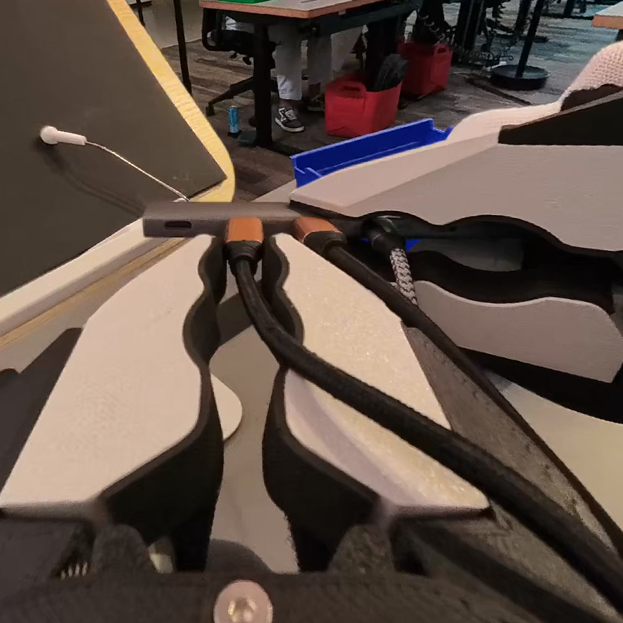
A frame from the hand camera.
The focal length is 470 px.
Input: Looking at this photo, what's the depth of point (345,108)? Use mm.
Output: About 2642 mm from the camera.
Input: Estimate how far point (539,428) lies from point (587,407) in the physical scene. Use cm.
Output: My estimate is 26.7 cm.
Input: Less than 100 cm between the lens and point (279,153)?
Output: no
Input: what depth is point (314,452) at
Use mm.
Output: Depth: 71 mm.
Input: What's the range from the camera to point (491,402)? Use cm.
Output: Point (491,402) sits about 8.4 cm away.
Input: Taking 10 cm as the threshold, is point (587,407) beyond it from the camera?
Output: yes
